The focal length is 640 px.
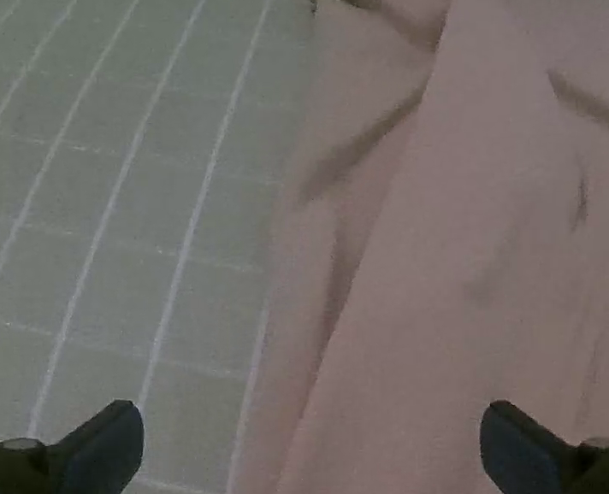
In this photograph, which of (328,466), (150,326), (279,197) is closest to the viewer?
(328,466)

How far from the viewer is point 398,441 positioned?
22.2 cm

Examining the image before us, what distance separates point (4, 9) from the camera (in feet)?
1.138

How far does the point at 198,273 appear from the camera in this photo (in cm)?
26.5

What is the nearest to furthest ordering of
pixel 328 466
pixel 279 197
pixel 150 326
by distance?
pixel 328 466 < pixel 150 326 < pixel 279 197

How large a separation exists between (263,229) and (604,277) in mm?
163

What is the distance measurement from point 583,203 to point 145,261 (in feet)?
0.704

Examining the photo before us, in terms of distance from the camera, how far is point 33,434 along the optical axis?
21.9cm

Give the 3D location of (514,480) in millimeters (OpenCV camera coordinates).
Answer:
(42, 47, 117)

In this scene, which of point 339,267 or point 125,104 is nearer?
point 339,267

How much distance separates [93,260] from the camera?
0.860 ft

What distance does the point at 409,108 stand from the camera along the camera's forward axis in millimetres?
300

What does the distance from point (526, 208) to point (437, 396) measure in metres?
0.101

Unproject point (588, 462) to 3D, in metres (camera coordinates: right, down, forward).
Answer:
(0.049, 0.037, 0.098)

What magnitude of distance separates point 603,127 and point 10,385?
0.341m

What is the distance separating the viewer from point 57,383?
0.231m

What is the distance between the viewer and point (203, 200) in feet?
0.937

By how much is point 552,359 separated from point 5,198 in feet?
0.834

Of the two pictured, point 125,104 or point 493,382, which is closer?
point 493,382

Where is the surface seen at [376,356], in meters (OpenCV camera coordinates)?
(0.027, 0.042, 0.238)

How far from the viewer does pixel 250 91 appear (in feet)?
1.069

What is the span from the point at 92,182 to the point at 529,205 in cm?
20.2

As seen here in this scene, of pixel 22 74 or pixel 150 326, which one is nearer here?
pixel 150 326
